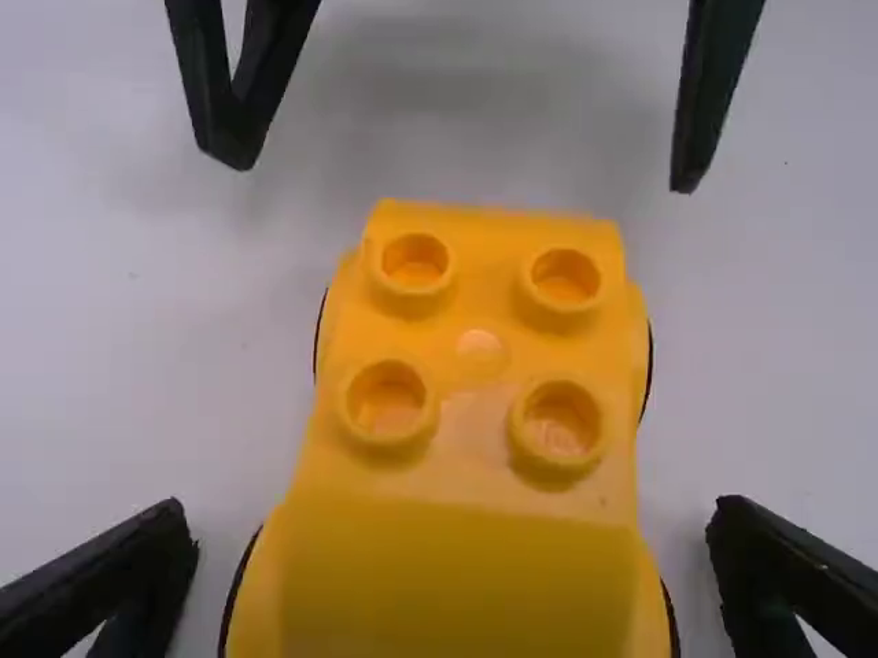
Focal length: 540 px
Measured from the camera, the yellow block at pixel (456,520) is 6 cm away.
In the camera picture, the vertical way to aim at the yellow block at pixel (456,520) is up.
